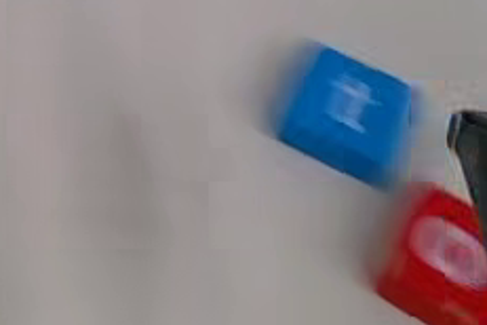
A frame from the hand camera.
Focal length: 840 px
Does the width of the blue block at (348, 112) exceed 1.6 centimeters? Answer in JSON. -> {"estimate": true}
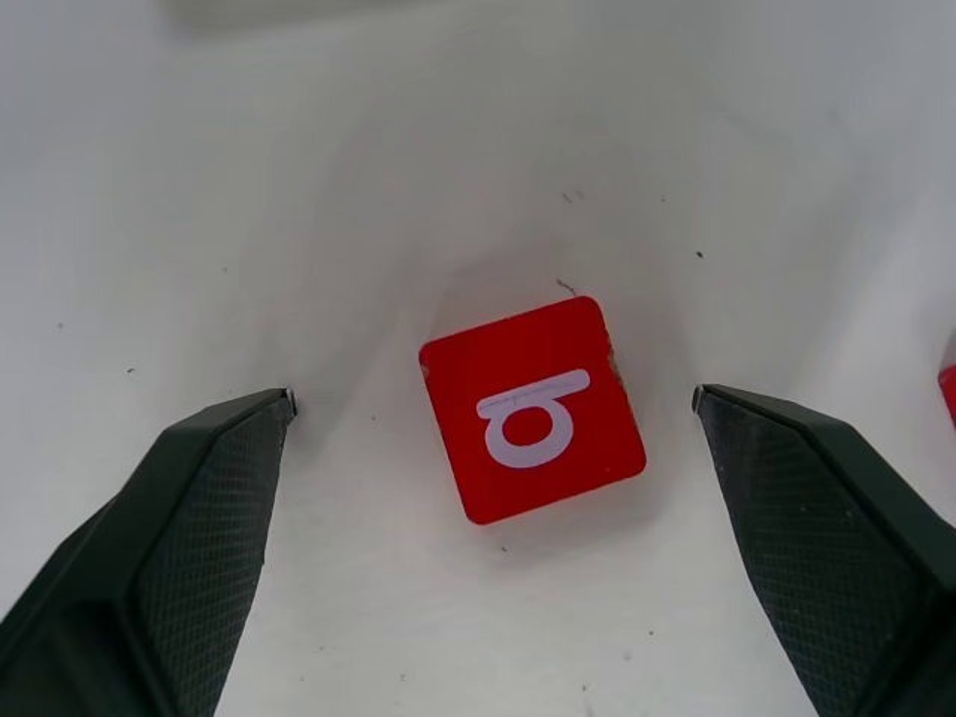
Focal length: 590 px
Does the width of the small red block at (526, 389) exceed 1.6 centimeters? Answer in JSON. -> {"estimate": true}
